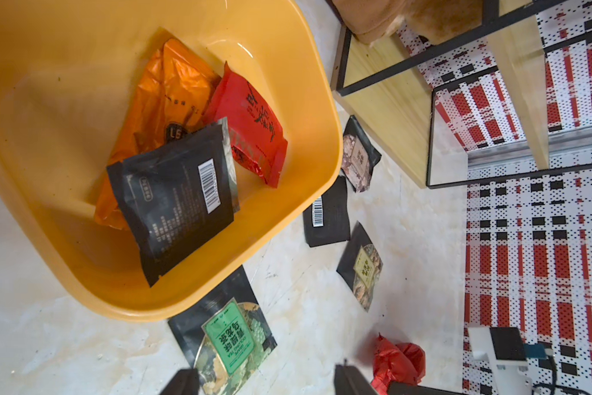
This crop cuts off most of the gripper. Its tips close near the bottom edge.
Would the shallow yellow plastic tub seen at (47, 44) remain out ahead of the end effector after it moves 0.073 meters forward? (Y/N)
Y
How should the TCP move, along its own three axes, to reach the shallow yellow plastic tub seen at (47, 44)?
Left 120 millimeters, up 96 millimeters, forward 121 millimeters
